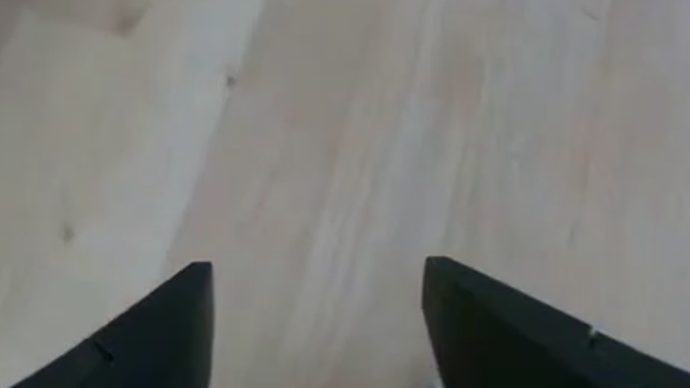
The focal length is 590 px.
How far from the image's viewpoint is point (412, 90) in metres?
0.241

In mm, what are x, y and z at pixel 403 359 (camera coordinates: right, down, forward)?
(19, 57, 210)

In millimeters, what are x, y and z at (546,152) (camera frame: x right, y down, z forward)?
(77, -16, 242)

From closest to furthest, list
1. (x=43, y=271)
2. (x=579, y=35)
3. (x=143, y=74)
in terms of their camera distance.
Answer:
(x=43, y=271) < (x=143, y=74) < (x=579, y=35)

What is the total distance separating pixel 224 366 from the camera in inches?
7.84

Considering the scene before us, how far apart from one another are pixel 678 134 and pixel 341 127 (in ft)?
0.440

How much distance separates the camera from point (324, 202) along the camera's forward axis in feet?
0.727

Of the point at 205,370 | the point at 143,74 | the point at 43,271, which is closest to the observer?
the point at 205,370

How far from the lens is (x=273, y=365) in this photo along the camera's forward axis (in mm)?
202

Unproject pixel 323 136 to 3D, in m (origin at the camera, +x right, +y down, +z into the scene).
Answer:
(-0.009, -0.022, 0.229)

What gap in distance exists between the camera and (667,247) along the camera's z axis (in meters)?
0.238

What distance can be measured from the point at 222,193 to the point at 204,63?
5.5cm

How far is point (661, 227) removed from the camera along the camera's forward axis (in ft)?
0.789

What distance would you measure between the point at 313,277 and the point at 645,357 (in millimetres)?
147

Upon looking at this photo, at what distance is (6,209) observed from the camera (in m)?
0.201

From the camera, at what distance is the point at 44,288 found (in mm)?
196

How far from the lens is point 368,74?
0.241 m

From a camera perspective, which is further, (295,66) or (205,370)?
(295,66)

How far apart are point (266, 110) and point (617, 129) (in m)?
0.139

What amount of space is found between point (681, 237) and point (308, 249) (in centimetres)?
14.0

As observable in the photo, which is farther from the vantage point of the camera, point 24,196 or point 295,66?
point 295,66

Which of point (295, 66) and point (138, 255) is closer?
point (138, 255)

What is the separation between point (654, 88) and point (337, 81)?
0.130m
